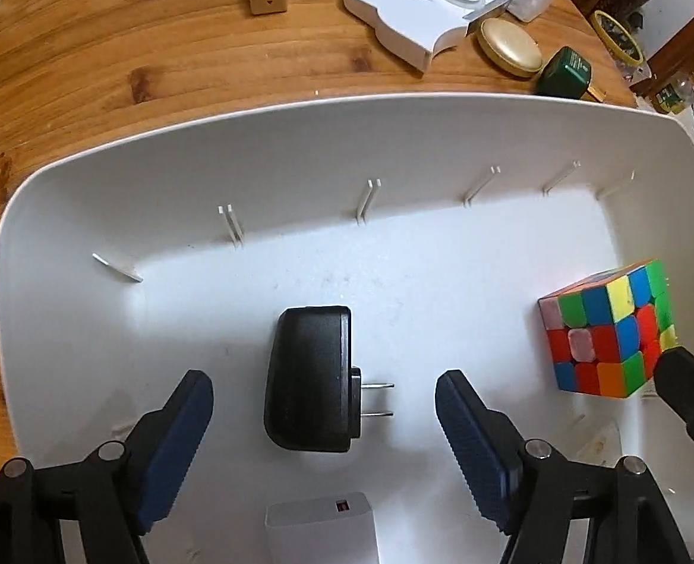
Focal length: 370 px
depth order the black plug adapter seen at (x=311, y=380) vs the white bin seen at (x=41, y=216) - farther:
The black plug adapter
